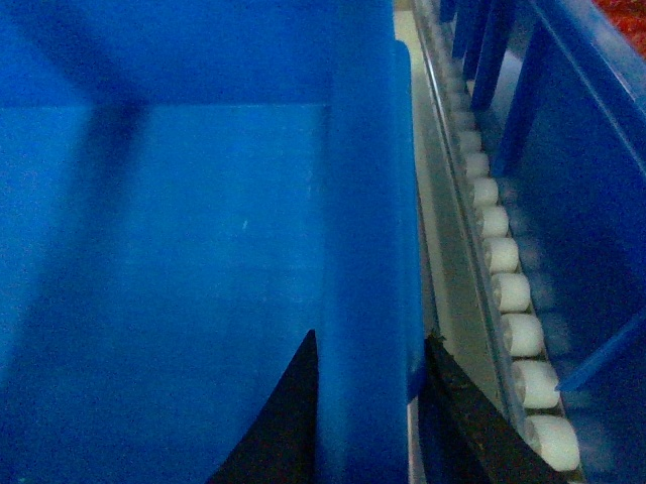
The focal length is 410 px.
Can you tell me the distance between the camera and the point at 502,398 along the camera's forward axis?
0.261m

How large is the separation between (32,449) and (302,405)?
229 mm

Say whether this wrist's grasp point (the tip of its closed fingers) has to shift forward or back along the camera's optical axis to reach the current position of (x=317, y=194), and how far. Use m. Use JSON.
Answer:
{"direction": "forward", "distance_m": 0.160}

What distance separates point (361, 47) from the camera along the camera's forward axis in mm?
100

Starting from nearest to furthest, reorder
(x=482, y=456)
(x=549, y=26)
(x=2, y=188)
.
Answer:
(x=482, y=456)
(x=549, y=26)
(x=2, y=188)

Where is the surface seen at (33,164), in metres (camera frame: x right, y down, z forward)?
(-0.217, -0.063, 0.293)

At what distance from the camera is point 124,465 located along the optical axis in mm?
210

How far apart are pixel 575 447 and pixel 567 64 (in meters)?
0.221

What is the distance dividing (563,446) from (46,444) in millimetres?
288

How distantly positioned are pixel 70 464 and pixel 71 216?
0.156 m

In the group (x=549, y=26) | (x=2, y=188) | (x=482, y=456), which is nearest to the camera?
(x=482, y=456)

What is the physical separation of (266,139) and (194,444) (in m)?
0.198

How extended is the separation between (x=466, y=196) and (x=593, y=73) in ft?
0.468

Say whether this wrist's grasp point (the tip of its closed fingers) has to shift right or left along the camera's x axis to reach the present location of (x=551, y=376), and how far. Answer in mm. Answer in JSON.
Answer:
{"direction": "right", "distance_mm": 134}

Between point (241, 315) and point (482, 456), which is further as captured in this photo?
point (241, 315)

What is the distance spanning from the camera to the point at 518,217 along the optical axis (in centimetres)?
31.6

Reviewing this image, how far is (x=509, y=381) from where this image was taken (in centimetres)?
26.4

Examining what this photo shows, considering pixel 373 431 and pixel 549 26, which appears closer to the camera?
pixel 373 431

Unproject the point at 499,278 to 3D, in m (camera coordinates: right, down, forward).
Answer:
(0.138, 0.023, 0.330)

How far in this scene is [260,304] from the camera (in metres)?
0.238

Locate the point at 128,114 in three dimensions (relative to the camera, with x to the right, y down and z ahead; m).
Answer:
(-0.152, -0.103, 0.302)

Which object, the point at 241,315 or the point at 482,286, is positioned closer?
the point at 241,315

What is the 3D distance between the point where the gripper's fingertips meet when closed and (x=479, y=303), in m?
0.226

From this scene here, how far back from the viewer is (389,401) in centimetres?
6.8

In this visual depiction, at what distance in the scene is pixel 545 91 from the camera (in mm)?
239

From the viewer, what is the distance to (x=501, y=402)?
260 mm

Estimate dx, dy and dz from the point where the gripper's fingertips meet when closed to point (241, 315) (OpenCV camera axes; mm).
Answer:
(-61, 15, 137)
